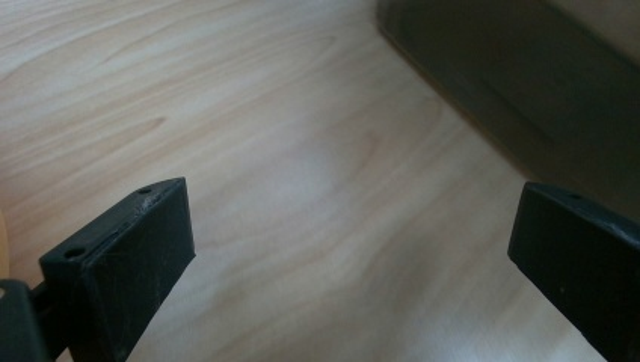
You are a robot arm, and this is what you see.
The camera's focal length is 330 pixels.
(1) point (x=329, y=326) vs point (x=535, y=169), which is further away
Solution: Point (x=535, y=169).
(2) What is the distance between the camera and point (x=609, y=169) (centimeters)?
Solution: 15.3 cm.
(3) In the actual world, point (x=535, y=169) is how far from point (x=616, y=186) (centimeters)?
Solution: 3.8 cm.
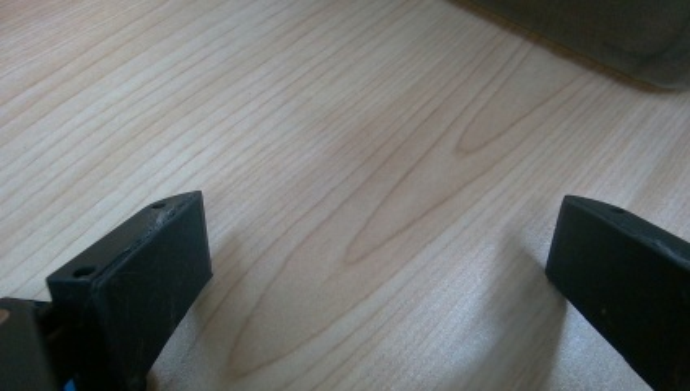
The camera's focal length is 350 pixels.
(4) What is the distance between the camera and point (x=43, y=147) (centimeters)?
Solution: 11.2 cm.
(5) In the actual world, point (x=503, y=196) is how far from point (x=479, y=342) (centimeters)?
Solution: 4.4 cm.
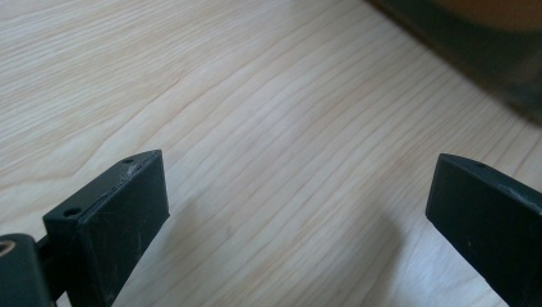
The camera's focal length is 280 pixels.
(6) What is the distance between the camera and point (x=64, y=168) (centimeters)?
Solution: 10.9 cm.
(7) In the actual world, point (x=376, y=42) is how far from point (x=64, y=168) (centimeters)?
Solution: 15.7 cm.
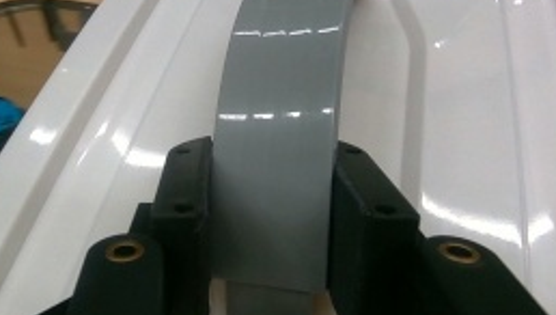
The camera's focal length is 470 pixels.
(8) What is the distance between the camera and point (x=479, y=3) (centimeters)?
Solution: 17.9 cm.
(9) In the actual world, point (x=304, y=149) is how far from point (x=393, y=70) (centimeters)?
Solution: 8.2 cm.
